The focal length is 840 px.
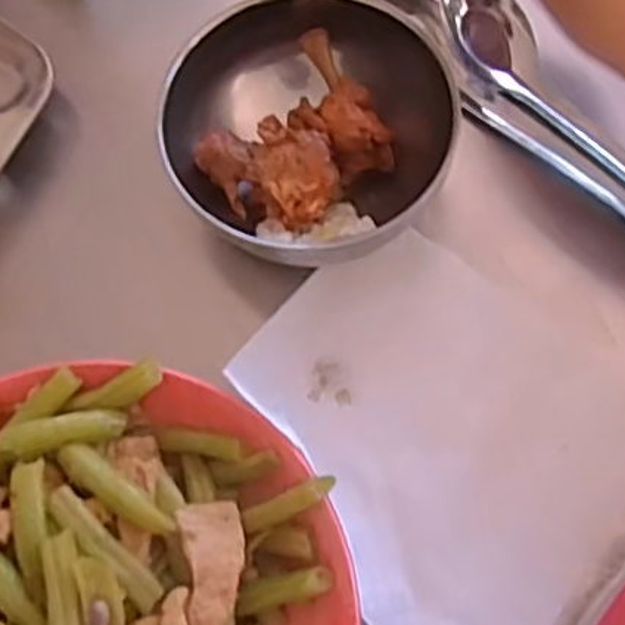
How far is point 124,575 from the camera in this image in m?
0.303

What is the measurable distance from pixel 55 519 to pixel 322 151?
0.175 m

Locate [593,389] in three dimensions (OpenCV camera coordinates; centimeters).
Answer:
(12.2, 3.3, 35.5)

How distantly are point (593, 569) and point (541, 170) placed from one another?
182 mm

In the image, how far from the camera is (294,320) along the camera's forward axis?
372 mm

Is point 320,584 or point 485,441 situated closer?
point 320,584

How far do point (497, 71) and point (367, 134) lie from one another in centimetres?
8.3

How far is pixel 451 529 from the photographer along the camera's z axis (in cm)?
34.7

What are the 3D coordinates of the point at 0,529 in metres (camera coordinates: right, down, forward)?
(-0.103, 0.072, 0.307)

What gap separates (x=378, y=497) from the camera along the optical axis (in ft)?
1.148

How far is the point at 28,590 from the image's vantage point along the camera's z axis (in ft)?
0.987

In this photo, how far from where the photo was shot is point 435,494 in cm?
35.1

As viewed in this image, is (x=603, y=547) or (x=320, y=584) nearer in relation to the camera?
(x=320, y=584)

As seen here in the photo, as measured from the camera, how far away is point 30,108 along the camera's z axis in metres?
0.397

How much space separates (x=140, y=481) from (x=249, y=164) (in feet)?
0.437

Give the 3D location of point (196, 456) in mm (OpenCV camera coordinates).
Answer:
(-43, 54, 337)

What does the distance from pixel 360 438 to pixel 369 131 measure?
132mm

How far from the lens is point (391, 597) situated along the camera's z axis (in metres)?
0.335

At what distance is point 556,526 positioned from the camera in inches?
13.57

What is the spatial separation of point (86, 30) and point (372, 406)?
0.820 feet

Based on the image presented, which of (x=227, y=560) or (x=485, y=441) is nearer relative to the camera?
(x=227, y=560)
